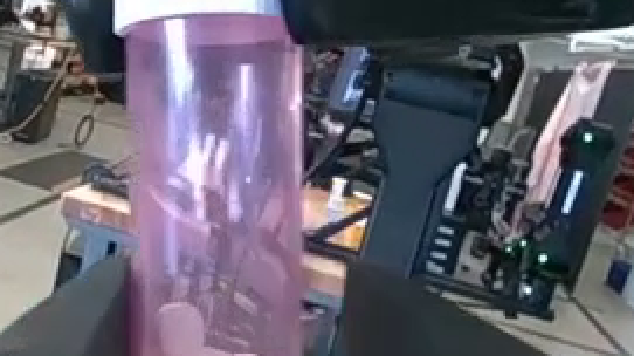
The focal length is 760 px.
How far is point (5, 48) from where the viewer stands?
224.57 inches

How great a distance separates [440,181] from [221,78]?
44.4cm

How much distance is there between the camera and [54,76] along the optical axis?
228.61 inches

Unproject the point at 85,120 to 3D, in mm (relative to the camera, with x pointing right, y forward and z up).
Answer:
(-2061, 6504, 510)

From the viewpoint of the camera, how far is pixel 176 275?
0.335 feet

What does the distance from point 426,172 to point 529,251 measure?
4.227 ft

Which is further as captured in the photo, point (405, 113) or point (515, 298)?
point (515, 298)

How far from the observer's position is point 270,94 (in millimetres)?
106

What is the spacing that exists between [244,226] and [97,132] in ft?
21.444

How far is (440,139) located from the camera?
21.11 inches

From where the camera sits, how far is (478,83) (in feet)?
1.772

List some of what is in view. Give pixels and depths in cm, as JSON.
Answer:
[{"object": "bright pink bottle", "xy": [216, 226], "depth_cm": 10.3}]

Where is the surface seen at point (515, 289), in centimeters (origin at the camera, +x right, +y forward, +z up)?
(41.8, 174.1, -23.9)

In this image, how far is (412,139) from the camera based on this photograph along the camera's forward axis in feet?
1.763

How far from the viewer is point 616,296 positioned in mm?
5475

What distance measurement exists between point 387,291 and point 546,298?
1.675m
